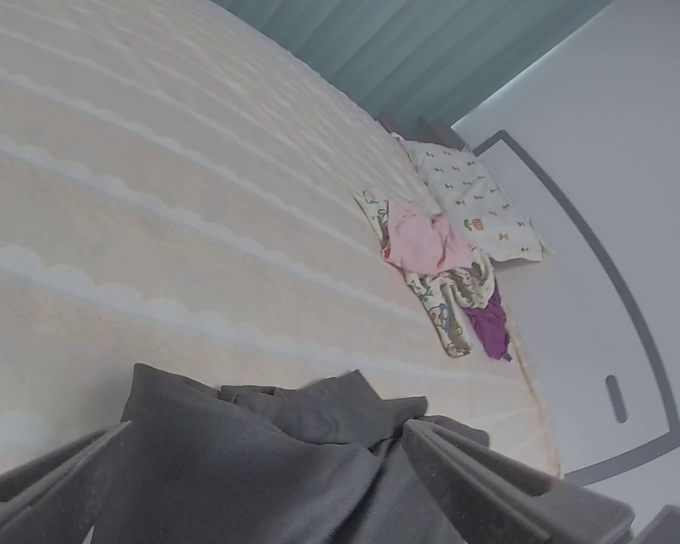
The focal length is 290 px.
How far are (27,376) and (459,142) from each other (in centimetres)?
179.1

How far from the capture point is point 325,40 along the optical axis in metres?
1.17

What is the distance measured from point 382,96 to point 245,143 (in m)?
1.47

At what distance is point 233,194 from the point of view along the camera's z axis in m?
0.24

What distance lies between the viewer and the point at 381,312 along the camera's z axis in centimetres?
33.7

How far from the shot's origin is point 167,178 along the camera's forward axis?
0.634 feet

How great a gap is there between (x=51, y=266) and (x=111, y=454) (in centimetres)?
10.8

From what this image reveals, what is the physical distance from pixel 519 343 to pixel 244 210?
3.639 ft

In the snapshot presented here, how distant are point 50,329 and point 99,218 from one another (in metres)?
0.08

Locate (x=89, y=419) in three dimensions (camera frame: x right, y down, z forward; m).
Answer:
(-0.107, 0.066, 0.088)

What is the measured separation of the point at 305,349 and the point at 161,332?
11.0 cm

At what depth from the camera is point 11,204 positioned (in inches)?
3.65

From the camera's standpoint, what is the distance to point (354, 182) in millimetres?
509

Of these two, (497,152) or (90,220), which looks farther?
(497,152)

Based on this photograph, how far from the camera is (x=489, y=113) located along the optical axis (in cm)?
148.3

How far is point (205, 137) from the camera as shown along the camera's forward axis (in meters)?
0.26

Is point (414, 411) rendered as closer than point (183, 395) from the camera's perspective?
No

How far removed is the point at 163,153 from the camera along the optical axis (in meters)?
0.20

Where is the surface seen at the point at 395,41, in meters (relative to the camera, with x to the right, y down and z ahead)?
(0.326, -1.111, 1.237)

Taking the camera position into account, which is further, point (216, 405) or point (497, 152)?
point (497, 152)

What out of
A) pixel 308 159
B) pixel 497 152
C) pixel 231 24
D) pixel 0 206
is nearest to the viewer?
pixel 0 206

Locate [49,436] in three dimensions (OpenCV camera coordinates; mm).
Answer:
(-116, 70, 70)

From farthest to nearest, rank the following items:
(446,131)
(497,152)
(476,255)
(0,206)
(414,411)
(446,131) → (497,152) → (476,255) → (414,411) → (0,206)
